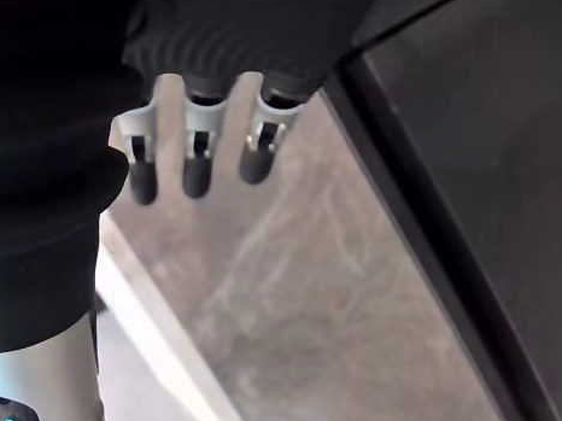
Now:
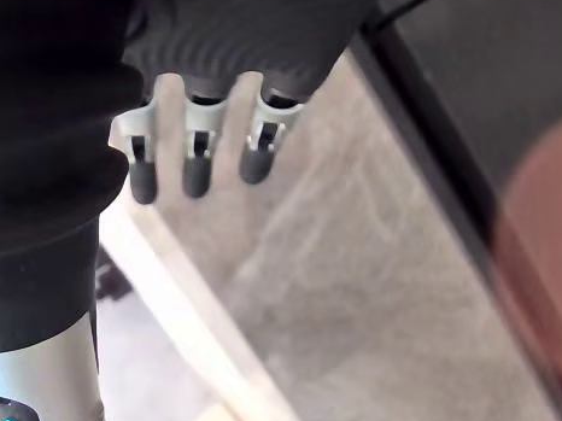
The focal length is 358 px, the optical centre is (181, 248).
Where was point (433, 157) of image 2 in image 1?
[399, 189]
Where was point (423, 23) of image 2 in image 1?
[392, 58]
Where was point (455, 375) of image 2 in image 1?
[419, 408]
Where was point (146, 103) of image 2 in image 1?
on the gripper
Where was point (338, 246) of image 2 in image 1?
[305, 276]
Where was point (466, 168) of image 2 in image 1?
[430, 200]
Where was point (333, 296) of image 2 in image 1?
[300, 326]
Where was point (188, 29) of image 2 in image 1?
on the gripper
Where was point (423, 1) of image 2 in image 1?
[392, 37]
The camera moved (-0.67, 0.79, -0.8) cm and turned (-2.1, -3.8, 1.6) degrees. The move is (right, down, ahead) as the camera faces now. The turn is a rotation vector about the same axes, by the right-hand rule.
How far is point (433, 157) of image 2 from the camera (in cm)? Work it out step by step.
Match in image 1: (399, 189)
Lens distortion: small
Without the rotation = (399, 189) rotated by (2.1, 3.8, -1.6) degrees = (433, 166)
Parallax in y = 166 − 157 = 9 px, too small to triangulate
Depth ≈ 24.3 cm
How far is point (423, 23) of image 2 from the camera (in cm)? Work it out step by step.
Match in image 1: (392, 58)
Lens distortion: small
Without the rotation = (392, 58) rotated by (2.1, 3.8, -1.6) degrees = (424, 26)
Parallax in y = 26 − 23 = 3 px, too small to triangulate
Depth ≈ 25.1 cm
